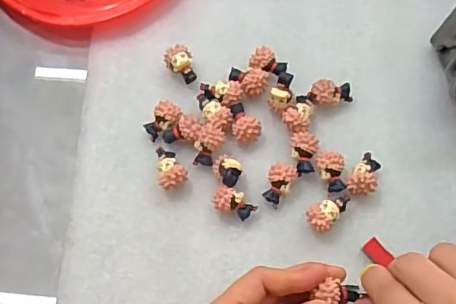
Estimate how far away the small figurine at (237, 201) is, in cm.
36.1
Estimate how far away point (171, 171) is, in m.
0.362
